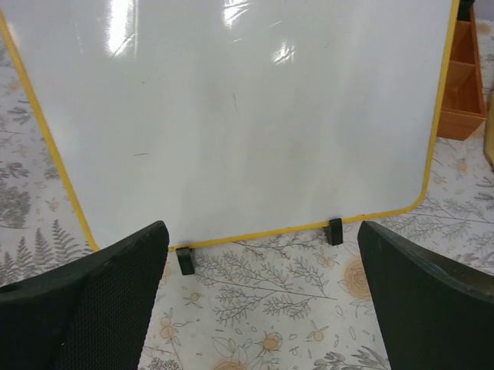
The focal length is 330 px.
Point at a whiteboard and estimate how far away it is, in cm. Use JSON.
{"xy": [237, 117], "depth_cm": 28.5}
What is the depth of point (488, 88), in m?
0.482
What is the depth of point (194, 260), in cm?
36.1
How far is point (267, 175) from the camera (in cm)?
31.6
